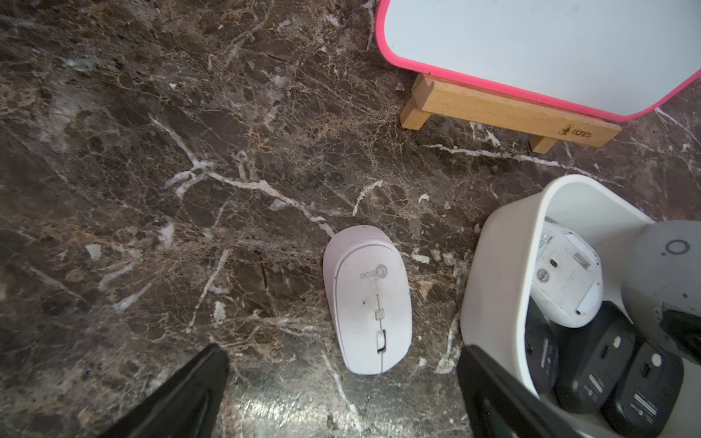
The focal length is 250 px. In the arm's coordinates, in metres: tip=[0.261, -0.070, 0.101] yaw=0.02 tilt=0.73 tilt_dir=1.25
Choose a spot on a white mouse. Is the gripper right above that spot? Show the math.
White mouse: at (366, 281)
Spot straight below the gripper: (307, 319)
Gap right in the image: about 0.033 m
Gap up in the image: about 0.025 m
Image right, in the arm's axes = (cos(yaw), sin(yaw)) = (cos(0.02), sin(0.02)) = (1.000, 0.020)
Image up, in the arm's axes = (-sin(yaw), cos(yaw)) = (-0.020, 1.000)
Move = gap right * image right + gap up * image up = 0.033 * (1.000, 0.020) + 0.025 * (-0.020, 1.000) = (0.033, 0.026) m
New position = tip + move = (0.261, -0.070) + (0.033, 0.026) = (0.294, -0.044) m
Length of the move = sqrt(0.033^2 + 0.026^2) = 0.042 m
Lined up (within 0.02 m)? 0.042 >= 0.02, so no
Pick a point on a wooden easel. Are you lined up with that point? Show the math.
Wooden easel: at (439, 96)
Spot straight below the gripper: (307, 319)
Gap right in the image: about 0.077 m
Gap up in the image: about 0.142 m
Image right, in the arm's axes = (cos(yaw), sin(yaw)) = (cos(0.02), sin(0.02)) = (1.000, 0.020)
Image up, in the arm's axes = (-sin(yaw), cos(yaw)) = (-0.020, 1.000)
Move = gap right * image right + gap up * image up = 0.077 * (1.000, 0.020) + 0.142 * (-0.020, 1.000) = (0.074, 0.144) m
New position = tip + move = (0.261, -0.070) + (0.074, 0.144) = (0.335, 0.074) m
Length of the move = sqrt(0.074^2 + 0.144^2) = 0.162 m
Lined up (within 0.02 m)? 0.162 >= 0.02, so no
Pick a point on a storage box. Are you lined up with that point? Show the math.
Storage box: at (575, 203)
Spot straight below the gripper: (307, 319)
Gap right in the image: about 0.210 m
Gap up in the image: about 0.083 m
Image right, in the arm's axes = (cos(yaw), sin(yaw)) = (cos(0.02), sin(0.02)) = (1.000, 0.020)
Image up, in the arm's axes = (-sin(yaw), cos(yaw)) = (-0.020, 1.000)
Move = gap right * image right + gap up * image up = 0.210 * (1.000, 0.020) + 0.083 * (-0.020, 1.000) = (0.208, 0.087) m
New position = tip + move = (0.261, -0.070) + (0.208, 0.087) = (0.469, 0.017) m
Length of the move = sqrt(0.208^2 + 0.087^2) = 0.225 m
Lined up (within 0.02 m)? 0.225 >= 0.02, so no
